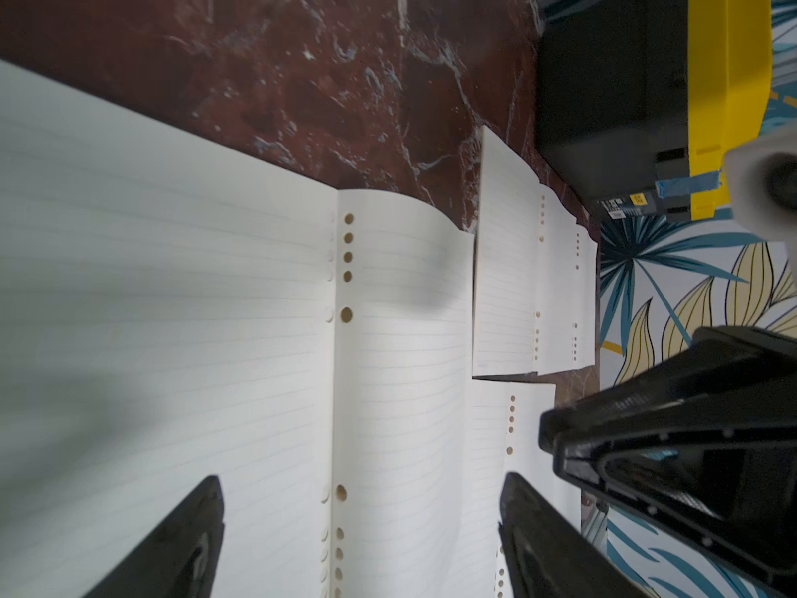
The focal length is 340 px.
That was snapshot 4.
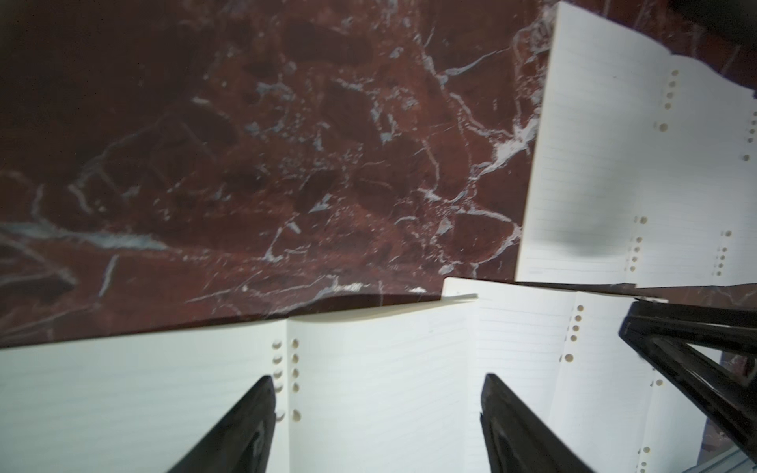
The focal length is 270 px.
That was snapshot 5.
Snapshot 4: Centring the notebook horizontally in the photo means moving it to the left.
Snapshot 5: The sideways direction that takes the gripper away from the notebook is left.
